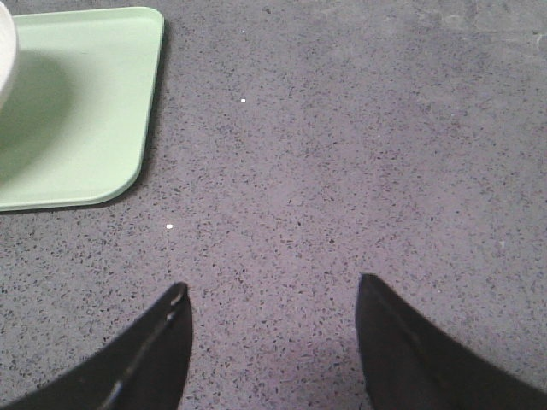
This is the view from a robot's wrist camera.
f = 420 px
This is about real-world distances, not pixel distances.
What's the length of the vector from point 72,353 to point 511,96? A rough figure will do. About 40 cm
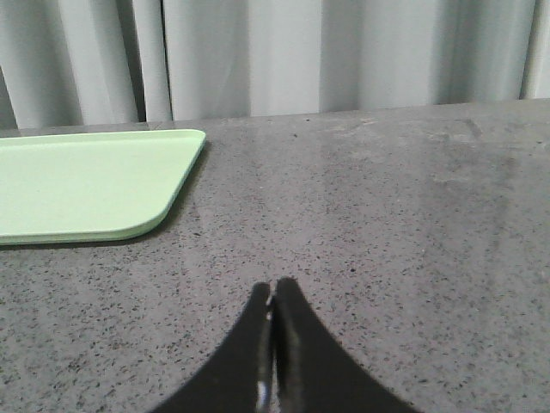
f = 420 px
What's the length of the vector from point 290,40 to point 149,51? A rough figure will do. About 21 cm
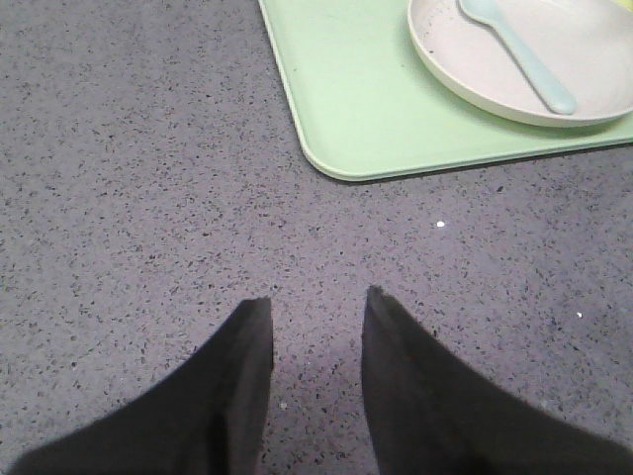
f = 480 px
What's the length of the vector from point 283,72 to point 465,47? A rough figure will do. About 16 cm
